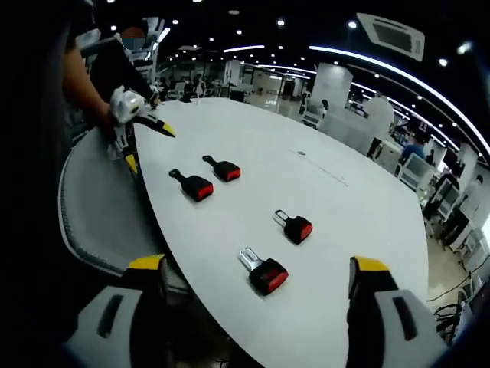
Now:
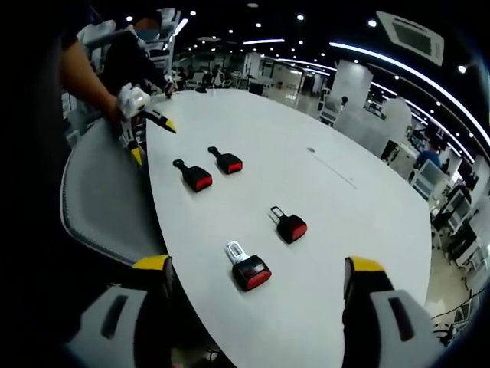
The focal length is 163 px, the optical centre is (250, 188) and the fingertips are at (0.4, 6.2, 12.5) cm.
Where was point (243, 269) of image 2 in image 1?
[262, 274]
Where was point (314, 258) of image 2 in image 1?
[322, 255]
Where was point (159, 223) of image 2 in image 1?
[163, 235]
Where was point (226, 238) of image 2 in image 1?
[236, 245]
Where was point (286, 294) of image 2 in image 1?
[303, 292]
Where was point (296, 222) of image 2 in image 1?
[302, 223]
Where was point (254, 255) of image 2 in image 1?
[269, 259]
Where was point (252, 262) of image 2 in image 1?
[268, 266]
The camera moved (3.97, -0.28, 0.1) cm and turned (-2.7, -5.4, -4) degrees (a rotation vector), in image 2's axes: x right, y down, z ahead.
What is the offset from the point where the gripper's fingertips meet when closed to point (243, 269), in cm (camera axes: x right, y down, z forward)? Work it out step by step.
Match in image 1: (262, 274)
Lens distortion: small
Corrected for the turn = (262, 274) rotated by (2.7, 5.4, 4) degrees = (271, 266)
Parallax in x = 271 - 243 = 28 px
Pixels from centre = 271 - 250 = 21 px
Depth = (focal length * move right - pixels from centre * move ahead) / parallax = (163 * 3.97 - 21 * 0.1) / 28 = (647.11 - 2.1) / 28 = 645.01 / 28 = 23.0 cm
Right of the camera ~ -1.0 cm
Down from the camera ~ 12.7 cm
Offset = (right, down, depth) - fingertips = (-1.0, 12.7, 23.0) - (0.4, 6.2, 12.5) = (-1.4, 6.5, 10.5) cm
Between the fingers? no
